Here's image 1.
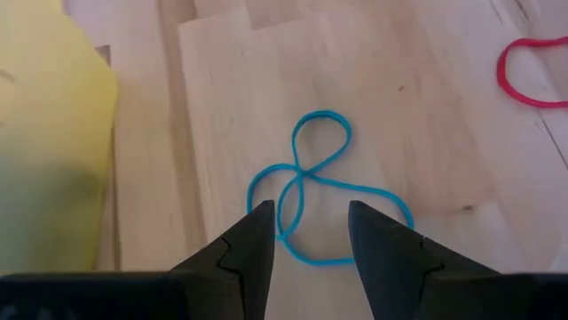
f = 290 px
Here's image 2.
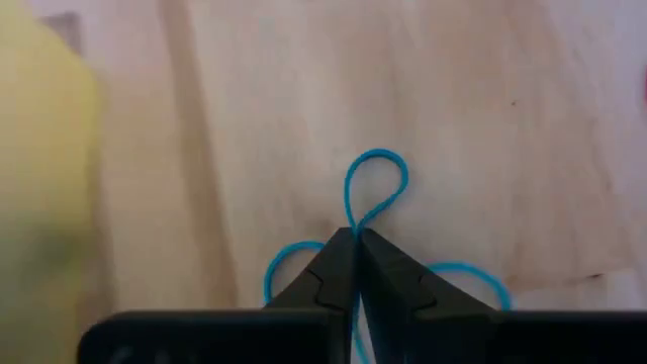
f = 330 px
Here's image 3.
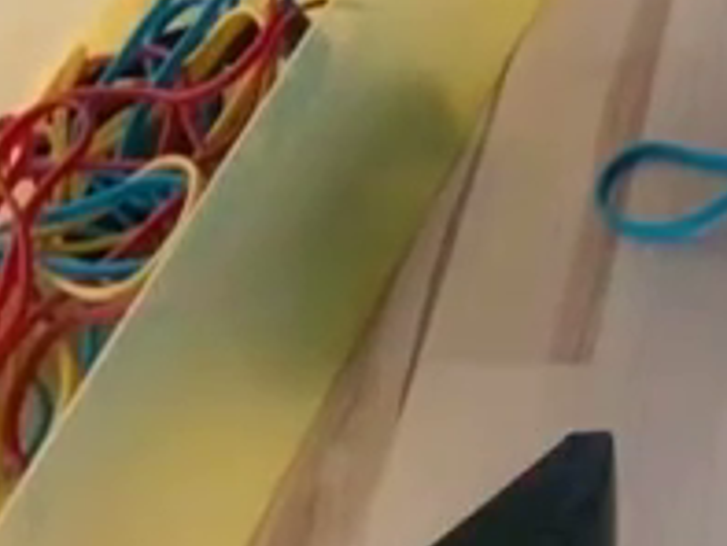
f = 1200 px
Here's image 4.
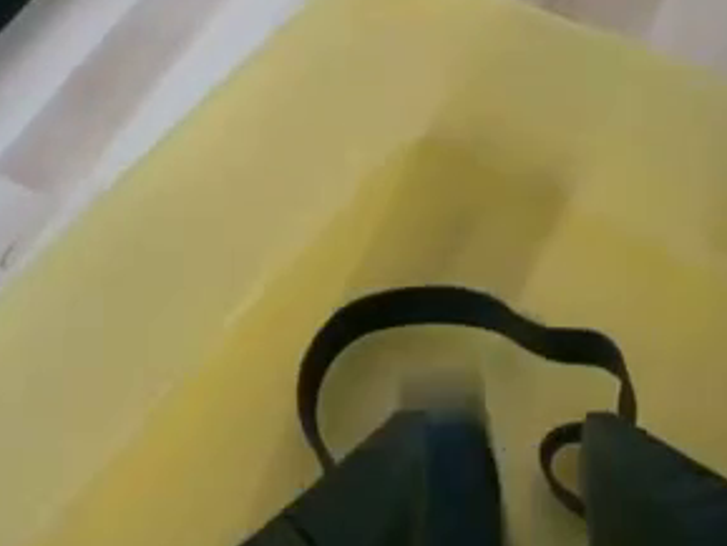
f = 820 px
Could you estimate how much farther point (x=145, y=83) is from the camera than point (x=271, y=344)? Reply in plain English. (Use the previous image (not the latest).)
That's about 0.090m.

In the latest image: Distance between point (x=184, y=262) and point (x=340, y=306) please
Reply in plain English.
It comes to 0.050m.

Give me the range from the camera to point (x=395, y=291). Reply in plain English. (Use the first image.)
Roughly 0.070m from the viewpoint.

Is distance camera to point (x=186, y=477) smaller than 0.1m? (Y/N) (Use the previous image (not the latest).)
N

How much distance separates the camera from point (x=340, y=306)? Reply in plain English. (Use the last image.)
Maybe 0.265m.

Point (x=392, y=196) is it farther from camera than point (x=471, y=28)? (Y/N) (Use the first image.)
N

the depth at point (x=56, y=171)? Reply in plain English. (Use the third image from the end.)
Point (x=56, y=171) sits about 0.105m away.

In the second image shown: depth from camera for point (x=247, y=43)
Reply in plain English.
0.125m, roughly.

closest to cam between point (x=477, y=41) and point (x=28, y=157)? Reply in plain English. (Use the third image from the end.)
Should be point (x=28, y=157).

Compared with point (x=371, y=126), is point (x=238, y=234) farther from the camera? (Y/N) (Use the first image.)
N

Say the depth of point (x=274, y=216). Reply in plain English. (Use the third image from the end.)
0.115m or so.

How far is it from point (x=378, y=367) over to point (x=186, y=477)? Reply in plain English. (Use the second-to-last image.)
Approximately 0.054m.

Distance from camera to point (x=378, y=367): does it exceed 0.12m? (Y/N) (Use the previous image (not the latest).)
Y

